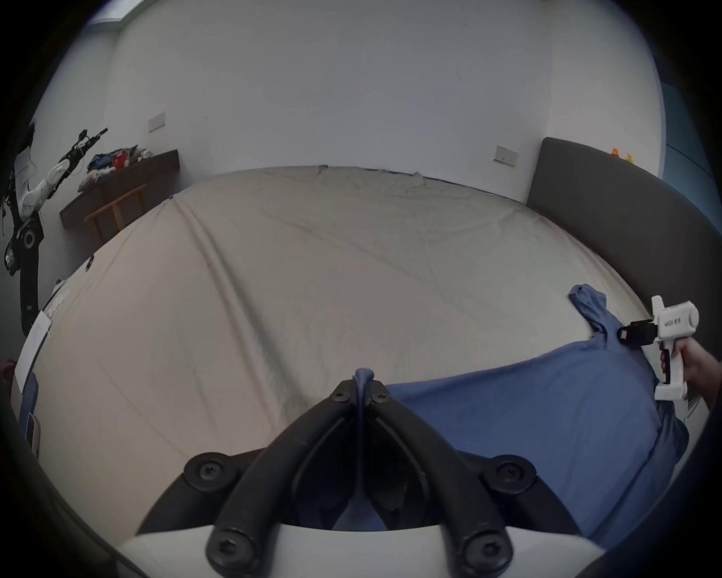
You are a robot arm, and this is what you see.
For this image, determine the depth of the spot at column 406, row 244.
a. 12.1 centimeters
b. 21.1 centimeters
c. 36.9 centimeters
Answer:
c
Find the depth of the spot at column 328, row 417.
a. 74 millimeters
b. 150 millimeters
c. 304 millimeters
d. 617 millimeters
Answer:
a
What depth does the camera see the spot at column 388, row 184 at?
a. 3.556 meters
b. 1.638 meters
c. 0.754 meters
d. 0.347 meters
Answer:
c
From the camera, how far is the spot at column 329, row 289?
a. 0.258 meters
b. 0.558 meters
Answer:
a
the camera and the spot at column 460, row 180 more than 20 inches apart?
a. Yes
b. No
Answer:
a
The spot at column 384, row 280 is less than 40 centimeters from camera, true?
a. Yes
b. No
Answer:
a
